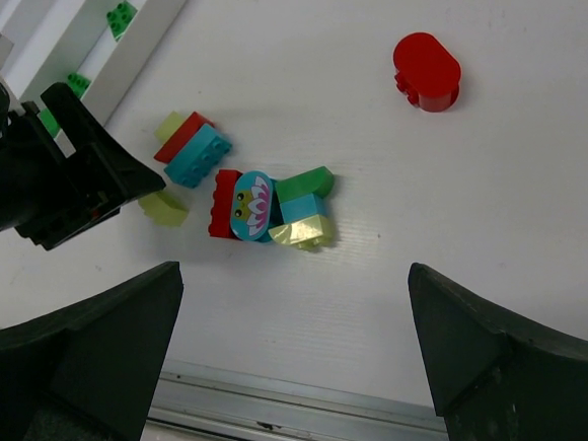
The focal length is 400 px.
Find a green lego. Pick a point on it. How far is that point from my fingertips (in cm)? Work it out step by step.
Where the fingertips would meet: at (293, 273), depth ~ 14.9 cm
Green lego: at (121, 16), depth ~ 43.9 cm
Ahead = object depth - fingertip depth = 43.9 - 14.9 = 29.0 cm
Right of the fingertips ~ -20.3 cm
Down from the fingertips ~ -24.8 cm
Total distance = sqrt(ahead**2 + right**2 + down**2) = sqrt(29.0**2 + (-20.3)**2 + (-24.8)**2) = 43.2 cm
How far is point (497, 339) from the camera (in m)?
0.08
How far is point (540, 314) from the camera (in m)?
0.30
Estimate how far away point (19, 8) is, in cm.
48.8
